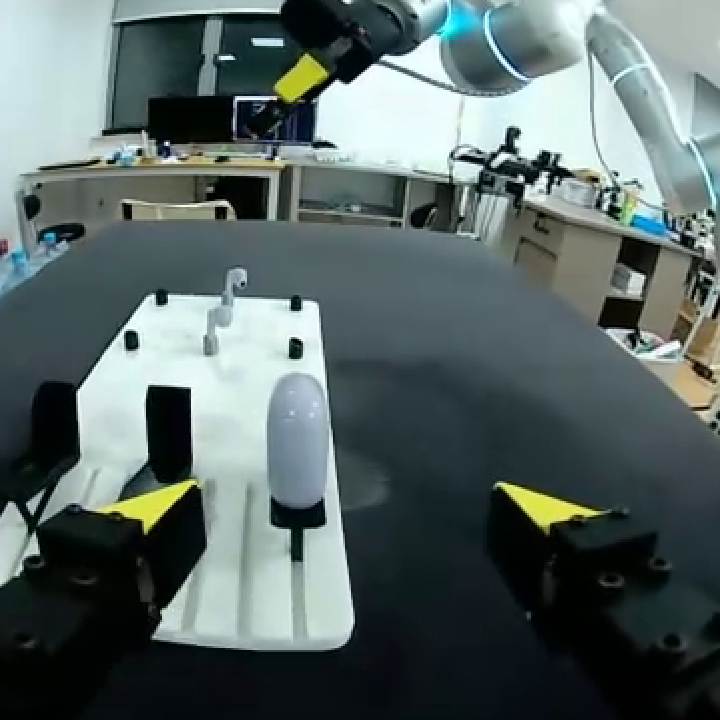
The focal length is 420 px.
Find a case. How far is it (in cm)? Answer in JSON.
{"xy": [297, 440], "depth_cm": 14.5}
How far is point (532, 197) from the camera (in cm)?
193.5
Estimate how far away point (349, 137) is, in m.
2.65
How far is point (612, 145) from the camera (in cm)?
267.0
